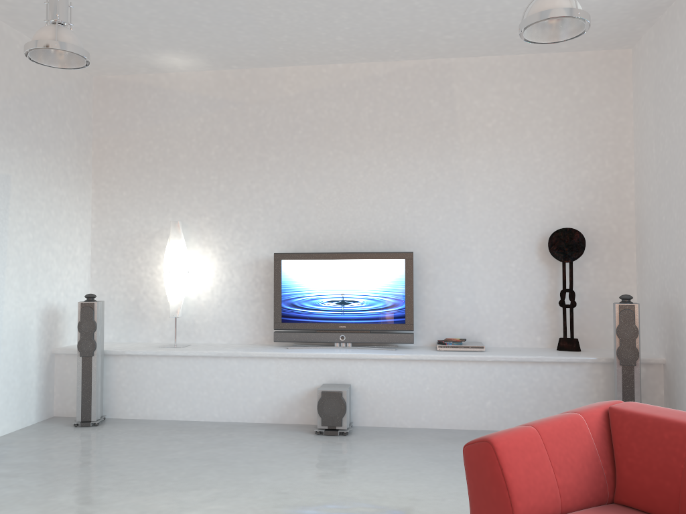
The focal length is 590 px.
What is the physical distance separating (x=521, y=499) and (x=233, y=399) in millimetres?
3620

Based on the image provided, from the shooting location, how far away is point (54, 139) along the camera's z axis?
573 cm

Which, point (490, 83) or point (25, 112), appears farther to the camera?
point (490, 83)

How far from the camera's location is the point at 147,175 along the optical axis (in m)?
6.28

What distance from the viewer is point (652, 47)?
516 centimetres

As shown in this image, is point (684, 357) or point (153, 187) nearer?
point (684, 357)

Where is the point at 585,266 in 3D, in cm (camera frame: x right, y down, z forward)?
(230, 9, 565)

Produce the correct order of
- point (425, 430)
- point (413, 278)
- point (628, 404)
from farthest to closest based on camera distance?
point (413, 278) → point (425, 430) → point (628, 404)

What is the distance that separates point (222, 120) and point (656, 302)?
448cm

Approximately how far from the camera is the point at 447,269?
229 inches

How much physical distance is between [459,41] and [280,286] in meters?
2.85

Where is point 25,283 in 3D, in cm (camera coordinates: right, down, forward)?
(-283, 24, 530)

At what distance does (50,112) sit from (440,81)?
379 cm

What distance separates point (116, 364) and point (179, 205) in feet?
5.65

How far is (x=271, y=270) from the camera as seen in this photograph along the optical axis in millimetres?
6068

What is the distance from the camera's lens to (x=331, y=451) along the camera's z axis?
452 cm

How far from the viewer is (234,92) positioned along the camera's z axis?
6.19 m

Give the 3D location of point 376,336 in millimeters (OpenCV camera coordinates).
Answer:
(322, 755, 5652)

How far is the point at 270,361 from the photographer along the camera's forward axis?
5.42 meters

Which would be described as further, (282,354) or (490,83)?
(490,83)

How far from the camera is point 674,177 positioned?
4724 millimetres

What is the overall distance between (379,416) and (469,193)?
7.55ft

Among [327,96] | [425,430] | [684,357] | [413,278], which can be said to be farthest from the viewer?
[327,96]
